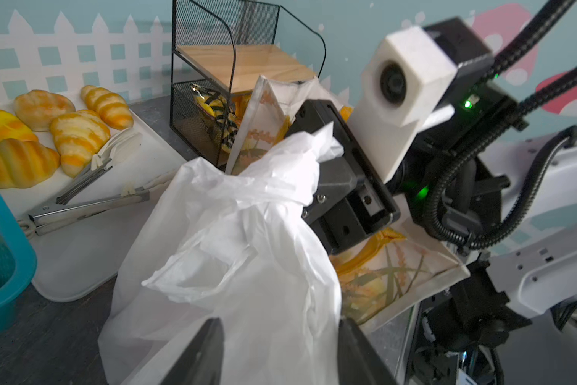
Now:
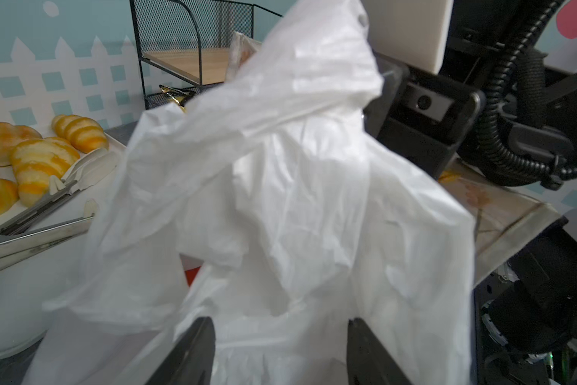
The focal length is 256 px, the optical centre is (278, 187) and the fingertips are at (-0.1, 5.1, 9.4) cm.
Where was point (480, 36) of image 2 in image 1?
[439, 144]
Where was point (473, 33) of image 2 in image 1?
[435, 142]
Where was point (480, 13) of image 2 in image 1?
[443, 128]
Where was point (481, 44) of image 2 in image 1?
[439, 149]
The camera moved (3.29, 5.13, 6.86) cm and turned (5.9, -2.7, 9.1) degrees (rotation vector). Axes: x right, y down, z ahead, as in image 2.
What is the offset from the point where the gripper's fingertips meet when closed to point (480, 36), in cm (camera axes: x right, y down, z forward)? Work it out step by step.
In image 1: (439, 144)
Lens distortion: small
With the camera's turn undone = (439, 144) rotated by (-5.9, 2.7, -9.1) degrees = (446, 144)
Shift in y = 144 − 36 = 108 px
Pixels from centre = 144 − 187 = -43 px
Depth = (focal length × move down − pixels from centre × move ahead) / shift = (256 × 5.13 − (-43) × 6.86) / 108 = (1313.28 − (-294.98)) / 108 = 1608.26 / 108 = 14.9 cm
Right of the camera ≈ 11.8 cm
Down from the camera ≈ -8.3 cm
Offset = (right, down, depth) − fingertips = (11.8, -8.3, 14.9) − (-0.1, 5.1, 9.4) = (11.9, -13.4, 5.5) cm
Would closing now pinch that exact spot? no
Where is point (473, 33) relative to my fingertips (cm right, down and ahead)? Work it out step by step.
In image 1: (435, 142)
Lens distortion: small
With the camera's turn undone = (435, 142) rotated by (-5.9, 2.7, -9.1) degrees = (442, 142)
Shift in y = 142 − 33 = 109 px
Pixels from centre = 142 − 187 = -45 px
Depth = (focal length × move down − pixels from centre × move ahead) / shift = (256 × 5.13 − (-45) × 6.86) / 109 = (1313.28 − (-308.7)) / 109 = 1621.98 / 109 = 14.9 cm
Right of the camera ≈ 11.4 cm
Down from the camera ≈ -8.4 cm
Offset = (right, down, depth) − fingertips = (11.4, -8.4, 14.9) − (-0.1, 5.1, 9.4) = (11.5, -13.5, 5.5) cm
Would closing now pinch that exact spot? no
